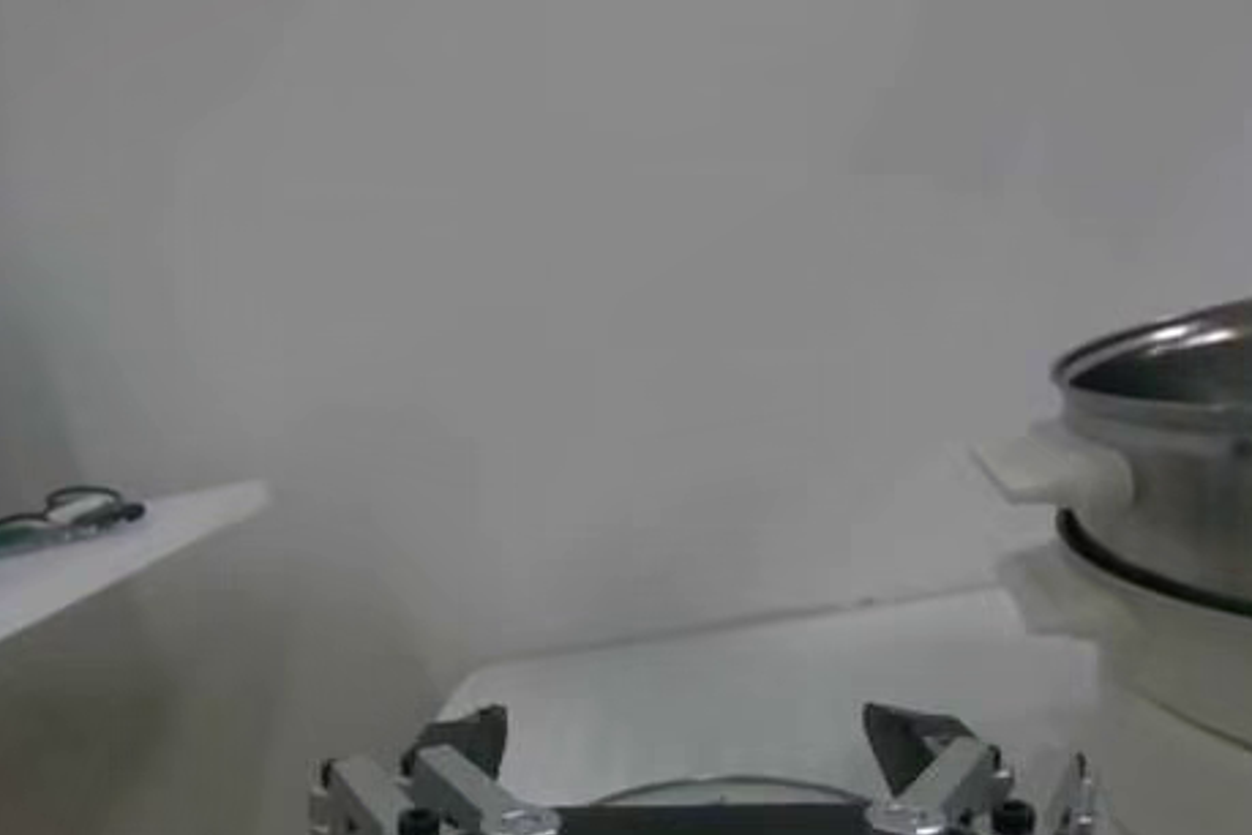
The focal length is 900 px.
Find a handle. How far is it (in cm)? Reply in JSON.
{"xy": [1054, 467], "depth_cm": 35.5}
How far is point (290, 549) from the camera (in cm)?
78.5
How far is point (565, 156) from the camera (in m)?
0.682
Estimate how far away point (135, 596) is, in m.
0.812
